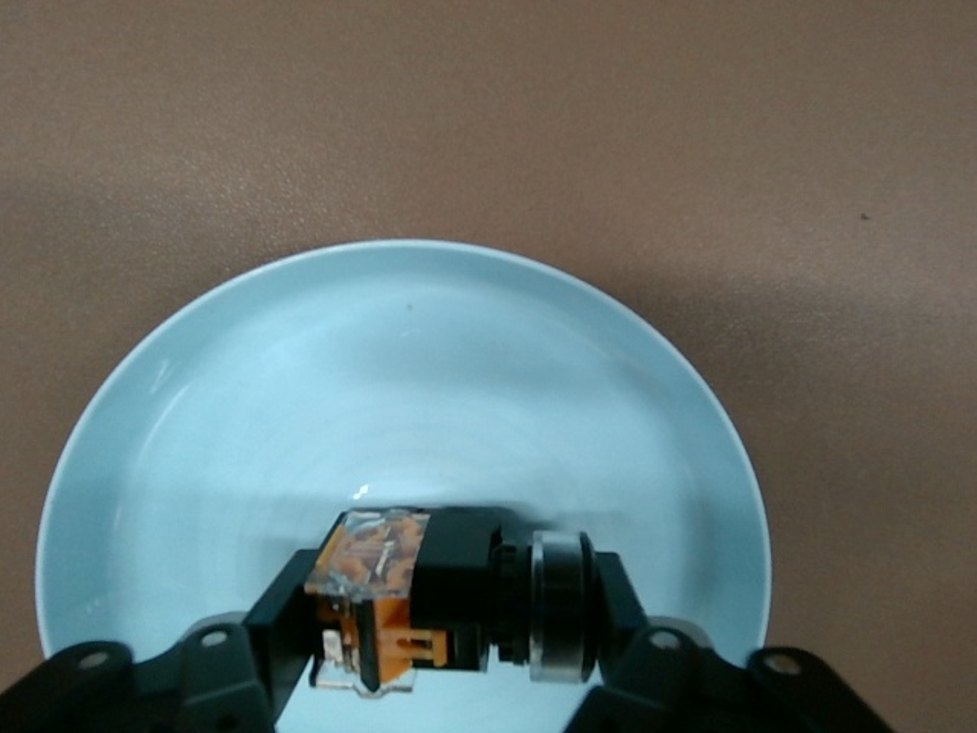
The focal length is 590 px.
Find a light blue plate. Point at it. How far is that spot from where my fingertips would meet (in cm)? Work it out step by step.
Where the fingertips would meet: at (456, 596), depth ≈ 16.4 cm
Light blue plate: at (374, 373), depth ≈ 15.0 cm
Ahead = object depth - fingertip depth = 15.0 - 16.4 = -1.4 cm
Right of the fingertips ≈ -2.0 cm
Down from the fingertips ≈ -6.2 cm
Straight-line distance = sqrt(ahead^2 + right^2 + down^2) = sqrt((-1.4)^2 + (-2.0)^2 + (-6.2)^2) = 6.7 cm
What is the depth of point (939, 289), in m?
0.164
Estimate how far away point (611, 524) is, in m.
0.160
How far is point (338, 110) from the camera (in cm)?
14.7
